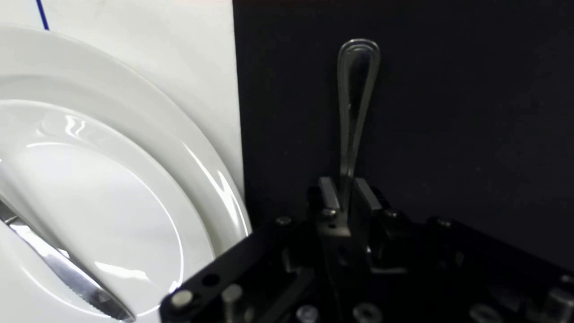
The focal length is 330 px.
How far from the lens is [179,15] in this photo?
16.7 cm

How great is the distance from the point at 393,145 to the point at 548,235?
10.1 centimetres

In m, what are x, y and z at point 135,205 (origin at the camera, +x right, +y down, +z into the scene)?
(-0.093, 0.026, 0.200)

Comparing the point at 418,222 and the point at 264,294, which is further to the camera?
the point at 418,222

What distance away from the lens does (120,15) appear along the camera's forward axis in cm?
17.0

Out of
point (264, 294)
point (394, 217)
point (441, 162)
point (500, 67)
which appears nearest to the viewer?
point (264, 294)

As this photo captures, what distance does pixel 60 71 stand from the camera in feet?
0.522

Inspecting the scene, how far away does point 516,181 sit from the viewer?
174 mm

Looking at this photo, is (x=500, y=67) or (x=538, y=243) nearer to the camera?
(x=500, y=67)

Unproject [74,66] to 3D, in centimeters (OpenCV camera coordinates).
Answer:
(-10.2, -4.6, 15.7)

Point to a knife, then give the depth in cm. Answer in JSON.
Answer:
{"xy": [67, 269], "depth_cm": 21.4}

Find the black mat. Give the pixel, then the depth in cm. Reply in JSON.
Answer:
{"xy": [458, 111], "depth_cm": 16.6}

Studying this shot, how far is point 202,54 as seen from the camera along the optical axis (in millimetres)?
173

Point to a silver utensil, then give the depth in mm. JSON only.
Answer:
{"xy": [357, 85], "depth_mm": 166}

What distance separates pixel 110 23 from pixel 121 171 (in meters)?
0.081

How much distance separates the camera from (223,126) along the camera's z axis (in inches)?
7.35

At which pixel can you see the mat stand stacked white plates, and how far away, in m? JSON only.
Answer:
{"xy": [197, 139], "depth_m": 0.166}

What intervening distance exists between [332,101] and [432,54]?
0.053 meters

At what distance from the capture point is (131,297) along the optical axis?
228 millimetres

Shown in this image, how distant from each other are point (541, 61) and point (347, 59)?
0.089 meters

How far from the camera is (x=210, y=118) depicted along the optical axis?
0.611 ft
